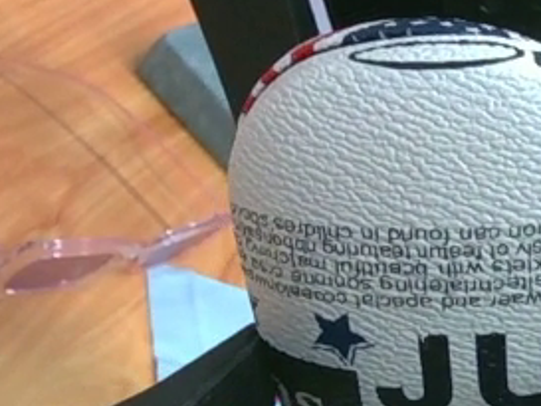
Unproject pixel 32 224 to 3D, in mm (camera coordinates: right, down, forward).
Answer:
(-111, 11, 446)

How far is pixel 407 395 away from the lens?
12.6 centimetres

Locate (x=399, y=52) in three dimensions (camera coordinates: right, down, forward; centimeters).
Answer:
(1.7, -2.0, 11.3)

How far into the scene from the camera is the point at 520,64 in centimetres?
10.8

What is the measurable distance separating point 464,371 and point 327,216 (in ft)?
0.10

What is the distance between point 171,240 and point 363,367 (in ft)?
1.08

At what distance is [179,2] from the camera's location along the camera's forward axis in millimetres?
675

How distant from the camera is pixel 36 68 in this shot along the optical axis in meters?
0.52

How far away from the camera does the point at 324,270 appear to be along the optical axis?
0.399ft

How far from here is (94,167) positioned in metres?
0.50

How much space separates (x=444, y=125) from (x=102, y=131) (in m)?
0.43

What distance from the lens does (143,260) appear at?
45.5 cm

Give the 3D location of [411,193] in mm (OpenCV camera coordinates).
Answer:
(19, -1, 114)

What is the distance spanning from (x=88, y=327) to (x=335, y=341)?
319mm

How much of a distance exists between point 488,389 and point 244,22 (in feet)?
0.29

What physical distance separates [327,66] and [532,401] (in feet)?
0.19

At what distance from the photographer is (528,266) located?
113 millimetres

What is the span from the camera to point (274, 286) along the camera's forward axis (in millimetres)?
128

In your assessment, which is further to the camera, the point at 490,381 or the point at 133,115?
the point at 133,115
